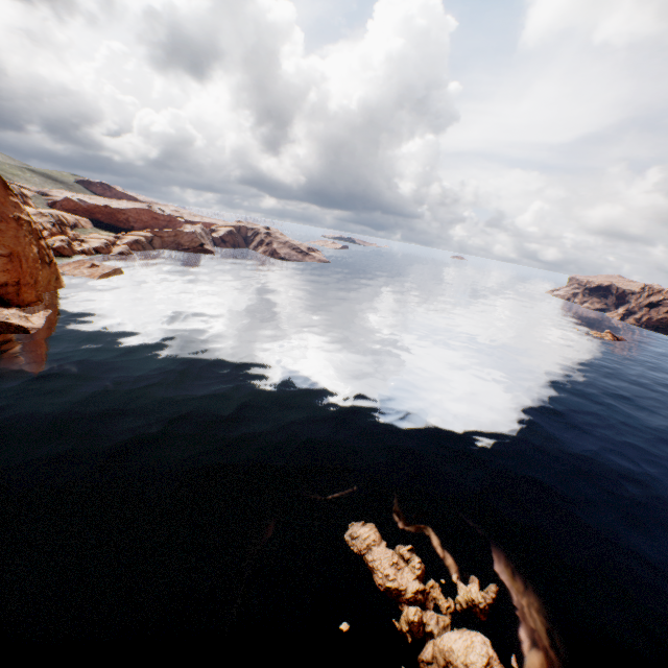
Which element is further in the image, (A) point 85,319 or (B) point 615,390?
(B) point 615,390

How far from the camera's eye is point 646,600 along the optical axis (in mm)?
21953

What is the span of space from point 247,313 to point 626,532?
58.5 meters

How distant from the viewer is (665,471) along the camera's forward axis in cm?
3678

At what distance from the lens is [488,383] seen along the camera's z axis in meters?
51.5

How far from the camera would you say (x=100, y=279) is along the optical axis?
228ft

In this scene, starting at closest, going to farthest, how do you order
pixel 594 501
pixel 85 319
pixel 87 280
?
pixel 594 501 → pixel 85 319 → pixel 87 280

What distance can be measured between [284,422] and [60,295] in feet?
164

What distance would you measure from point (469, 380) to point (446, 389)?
21.8ft

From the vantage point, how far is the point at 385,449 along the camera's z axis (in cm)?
3238

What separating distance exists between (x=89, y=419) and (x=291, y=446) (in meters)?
18.0

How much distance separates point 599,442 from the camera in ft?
132

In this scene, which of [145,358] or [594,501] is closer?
[594,501]

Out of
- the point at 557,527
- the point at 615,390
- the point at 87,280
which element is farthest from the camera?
the point at 87,280

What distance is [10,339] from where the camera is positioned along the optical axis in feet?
132

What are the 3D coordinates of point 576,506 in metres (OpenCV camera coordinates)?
(21.24, 15.12, 29.23)

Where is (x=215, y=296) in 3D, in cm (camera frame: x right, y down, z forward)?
(-2529, -791, 7131)

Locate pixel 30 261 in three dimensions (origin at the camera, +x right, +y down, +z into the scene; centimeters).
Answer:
(-4502, -1077, 4959)

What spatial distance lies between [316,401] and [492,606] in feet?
76.9

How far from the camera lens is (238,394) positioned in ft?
122

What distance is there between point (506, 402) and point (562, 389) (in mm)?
15152

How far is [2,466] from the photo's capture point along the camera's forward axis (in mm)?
23578

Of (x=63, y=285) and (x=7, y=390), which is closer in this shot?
(x=7, y=390)
